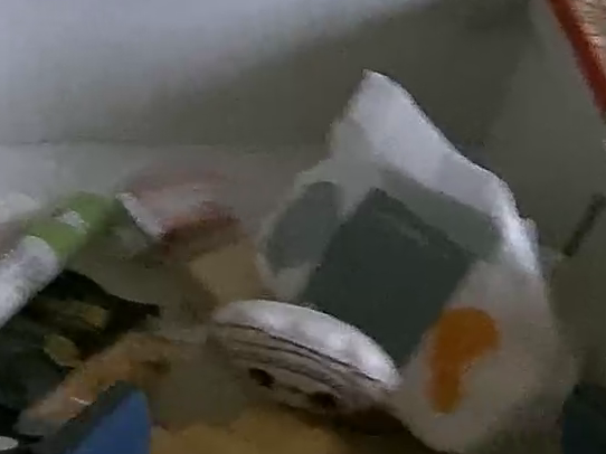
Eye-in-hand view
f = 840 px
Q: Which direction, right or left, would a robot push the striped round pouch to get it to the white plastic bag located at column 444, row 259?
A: right
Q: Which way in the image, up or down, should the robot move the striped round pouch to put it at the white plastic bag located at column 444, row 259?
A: up
